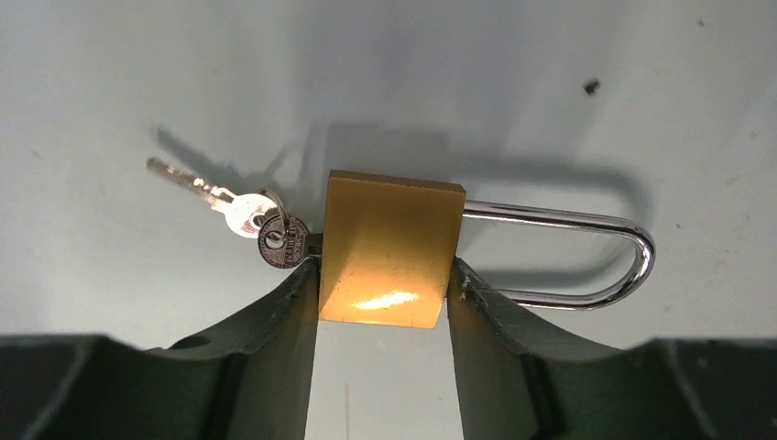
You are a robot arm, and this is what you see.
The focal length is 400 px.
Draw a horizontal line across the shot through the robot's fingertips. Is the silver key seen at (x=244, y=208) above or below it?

Above.

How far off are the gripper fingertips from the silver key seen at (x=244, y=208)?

Roughly 56 millimeters.

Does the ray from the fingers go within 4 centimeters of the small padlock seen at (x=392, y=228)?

Yes

